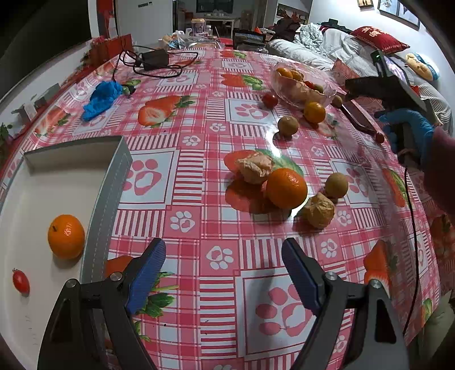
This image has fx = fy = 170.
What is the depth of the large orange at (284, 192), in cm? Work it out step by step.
Real span ≈ 3.2 cm
Edge pixels: (277, 207), (295, 171)
Span in pixels = √((295 − 277)² + (207 − 171)²) = 40 px
Distance = focal length × real span / span in pixels = 170 × 3.2 / 40 = 13.6 cm
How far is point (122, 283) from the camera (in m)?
0.065
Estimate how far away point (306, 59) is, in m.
1.102
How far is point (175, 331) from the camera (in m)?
0.089
